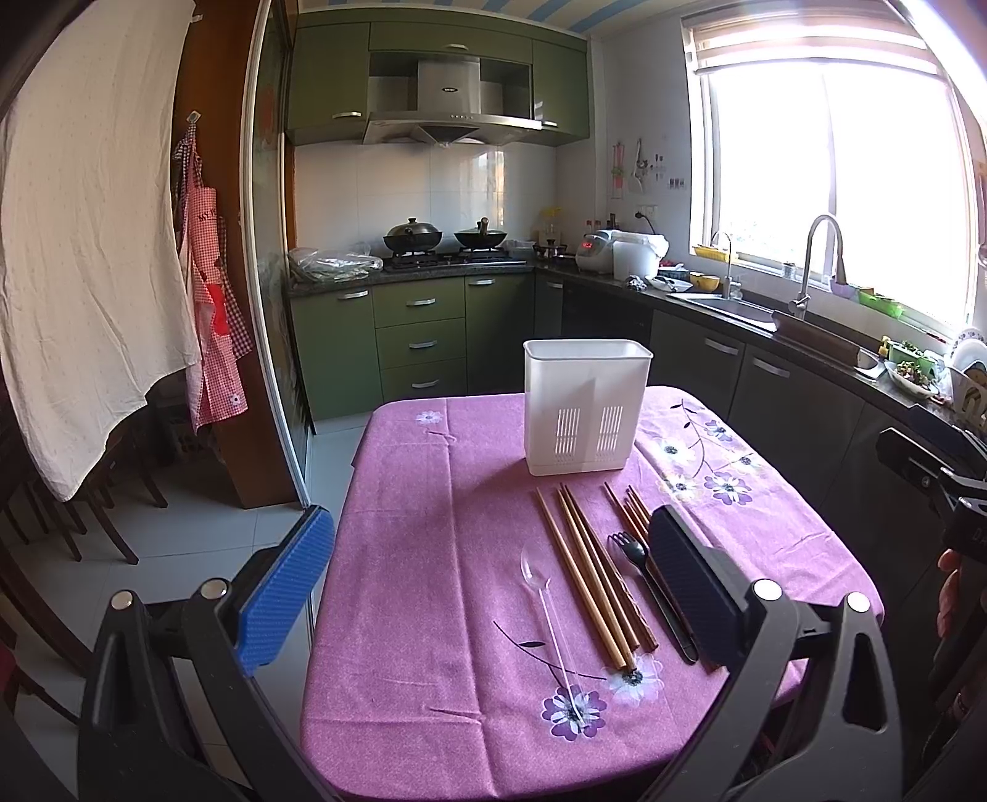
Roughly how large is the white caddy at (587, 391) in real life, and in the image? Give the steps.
Physical size ≈ 16.7 cm
Edge pixels: (587, 338), (588, 472)
Apparent size = sqrt((588 - 587)^2 + (472 - 338)^2) = 134 px
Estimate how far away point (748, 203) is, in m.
1.283
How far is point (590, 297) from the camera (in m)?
1.564
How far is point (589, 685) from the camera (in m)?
0.224
